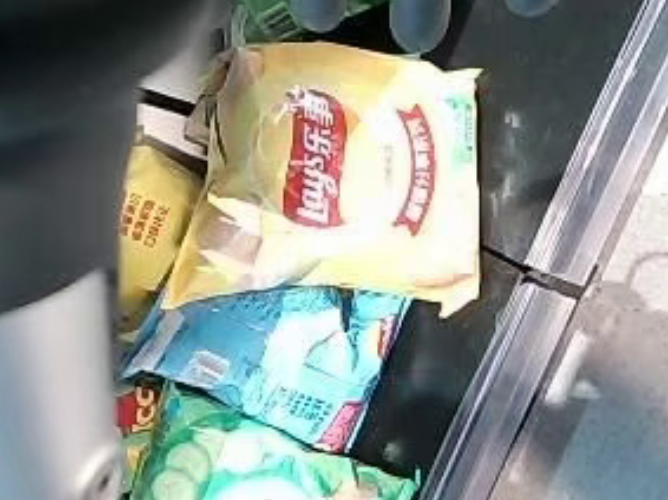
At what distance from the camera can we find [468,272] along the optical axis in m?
0.522

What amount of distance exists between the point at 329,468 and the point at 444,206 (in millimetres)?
195

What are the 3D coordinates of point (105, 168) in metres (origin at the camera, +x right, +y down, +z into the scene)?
(-0.020, -0.007, 0.062)

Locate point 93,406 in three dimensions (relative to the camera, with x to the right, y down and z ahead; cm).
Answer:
(-2.3, 1.5, 7.2)

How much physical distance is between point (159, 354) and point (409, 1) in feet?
1.210

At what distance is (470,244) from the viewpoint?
51.8 cm

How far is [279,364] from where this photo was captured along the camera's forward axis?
509mm

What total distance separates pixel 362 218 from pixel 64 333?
1.379ft

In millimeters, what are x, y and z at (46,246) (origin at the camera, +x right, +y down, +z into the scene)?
(-24, 0, 61)

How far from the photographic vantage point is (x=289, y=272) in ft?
1.577

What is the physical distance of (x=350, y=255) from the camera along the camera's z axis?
48.8 centimetres

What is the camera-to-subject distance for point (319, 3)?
0.202 metres

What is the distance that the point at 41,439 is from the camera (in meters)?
0.070

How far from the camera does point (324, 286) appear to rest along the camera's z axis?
1.678 feet

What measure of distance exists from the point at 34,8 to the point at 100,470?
0.046m

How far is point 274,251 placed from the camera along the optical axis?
475mm
